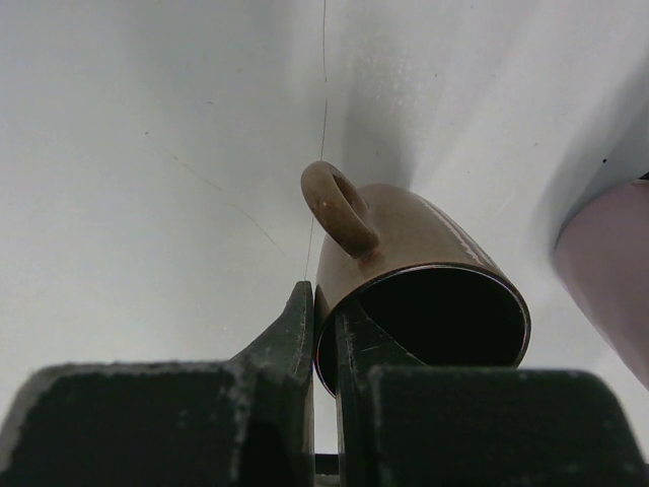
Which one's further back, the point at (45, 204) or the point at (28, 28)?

Out of the point at (45, 204) and the point at (28, 28), the one further from the camera is the point at (45, 204).

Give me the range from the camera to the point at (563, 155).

The distance between the camera and the point at (563, 155) comes out to 7.9 inches.

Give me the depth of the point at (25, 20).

In this image, the depth of the point at (25, 20) is roughly 5.9 inches.

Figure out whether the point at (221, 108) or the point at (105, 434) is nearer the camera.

Checking the point at (105, 434) against the point at (221, 108), the one with less depth is the point at (105, 434).

